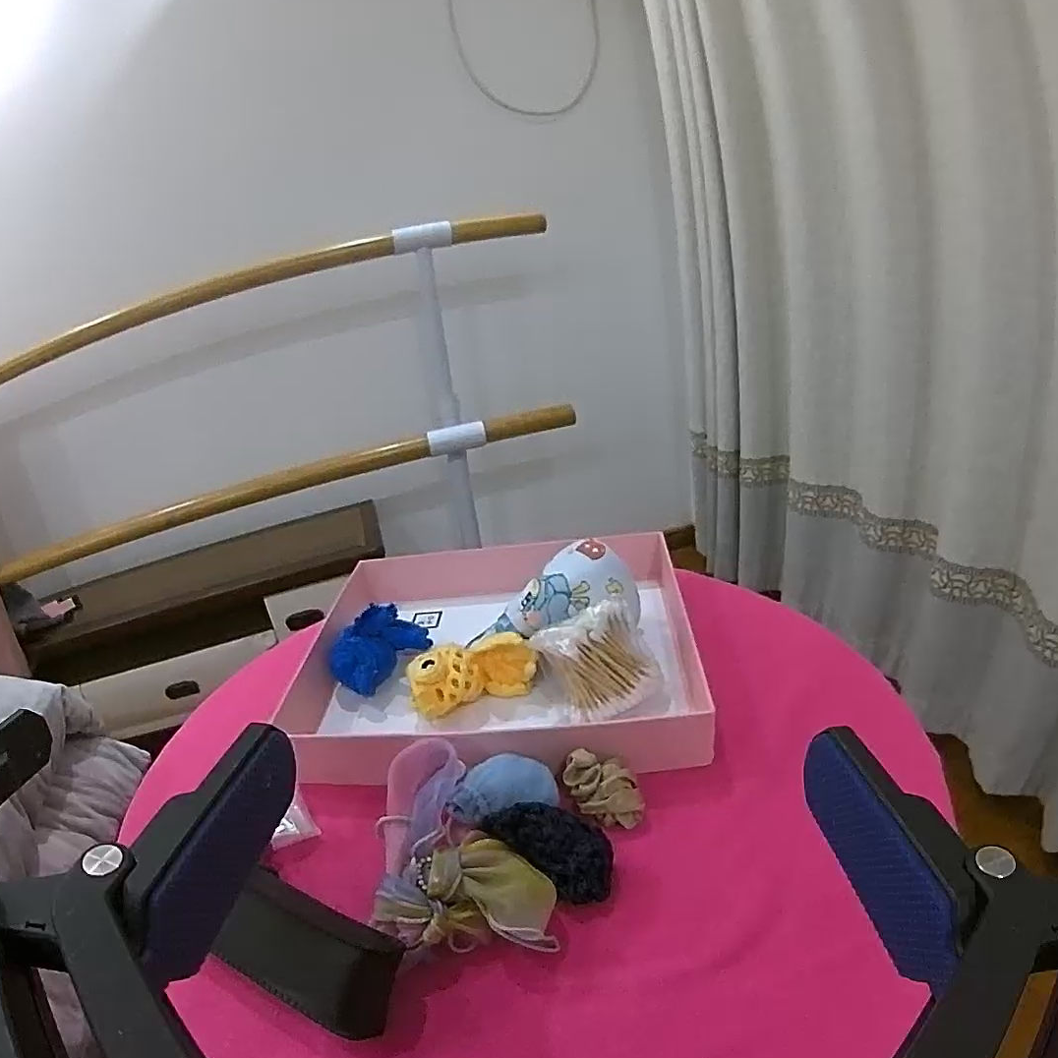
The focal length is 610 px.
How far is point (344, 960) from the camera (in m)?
0.22
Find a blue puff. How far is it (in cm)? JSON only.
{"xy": [369, 645], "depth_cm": 45.1}
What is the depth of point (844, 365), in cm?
120.2
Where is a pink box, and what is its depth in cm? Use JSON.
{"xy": [347, 738], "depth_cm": 35.5}
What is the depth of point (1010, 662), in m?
0.88
